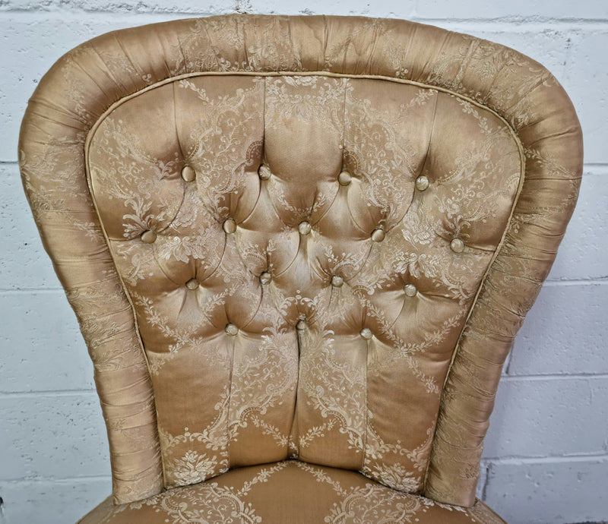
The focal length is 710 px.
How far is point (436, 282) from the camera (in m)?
0.780
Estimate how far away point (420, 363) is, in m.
0.815
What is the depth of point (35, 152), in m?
0.712
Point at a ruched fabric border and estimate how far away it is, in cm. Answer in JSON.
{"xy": [296, 53], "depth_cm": 73.0}
